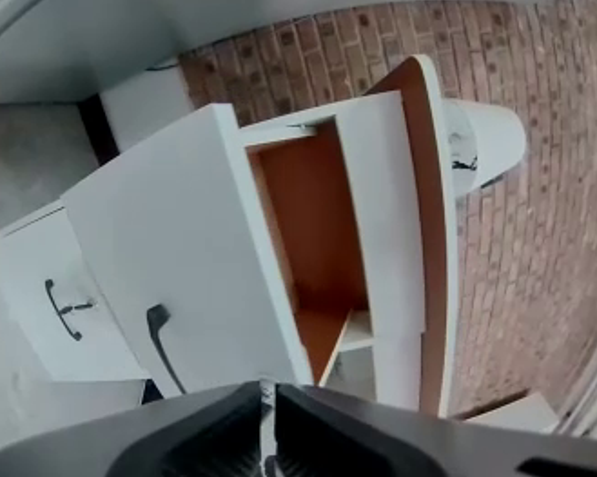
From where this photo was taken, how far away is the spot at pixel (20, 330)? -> 368 mm
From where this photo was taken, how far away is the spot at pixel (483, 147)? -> 476 mm
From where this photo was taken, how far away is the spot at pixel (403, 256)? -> 346 mm
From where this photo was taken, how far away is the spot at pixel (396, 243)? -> 341 mm
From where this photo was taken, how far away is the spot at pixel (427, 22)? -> 696 mm
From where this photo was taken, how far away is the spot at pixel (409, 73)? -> 255 mm
